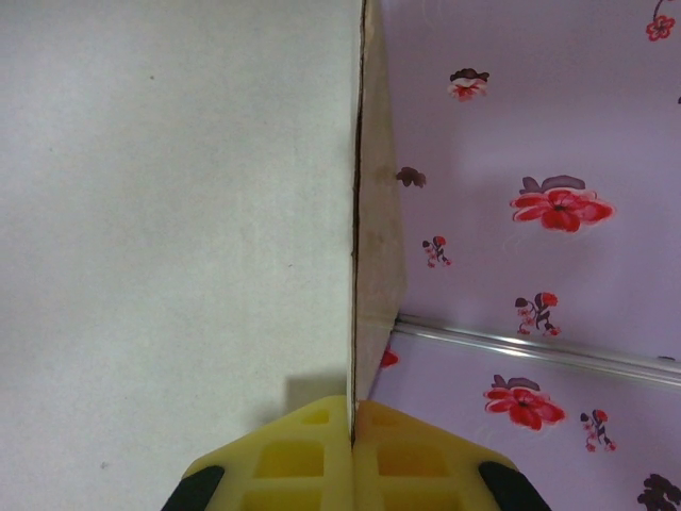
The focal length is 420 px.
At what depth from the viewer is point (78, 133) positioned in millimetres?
157

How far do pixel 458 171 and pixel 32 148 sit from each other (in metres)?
0.491

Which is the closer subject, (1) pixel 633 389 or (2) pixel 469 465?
(2) pixel 469 465

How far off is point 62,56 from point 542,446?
0.693 m

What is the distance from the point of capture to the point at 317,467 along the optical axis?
0.235 feet

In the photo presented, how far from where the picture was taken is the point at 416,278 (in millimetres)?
716

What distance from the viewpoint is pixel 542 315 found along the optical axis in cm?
67.0

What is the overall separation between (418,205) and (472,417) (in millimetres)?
344

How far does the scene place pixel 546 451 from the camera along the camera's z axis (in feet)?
1.949

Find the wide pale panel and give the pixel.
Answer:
(171, 213)

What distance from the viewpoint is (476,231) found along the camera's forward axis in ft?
1.992

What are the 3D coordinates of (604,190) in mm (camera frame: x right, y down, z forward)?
(316, -80, 496)

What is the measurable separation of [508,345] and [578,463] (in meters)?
0.205

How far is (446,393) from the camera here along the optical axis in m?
0.690

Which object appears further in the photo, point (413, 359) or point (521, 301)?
point (413, 359)

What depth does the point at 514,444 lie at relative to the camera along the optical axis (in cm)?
60.9

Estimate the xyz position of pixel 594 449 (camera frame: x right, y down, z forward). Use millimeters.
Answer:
(358, 276, 585)

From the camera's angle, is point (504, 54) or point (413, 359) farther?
point (413, 359)
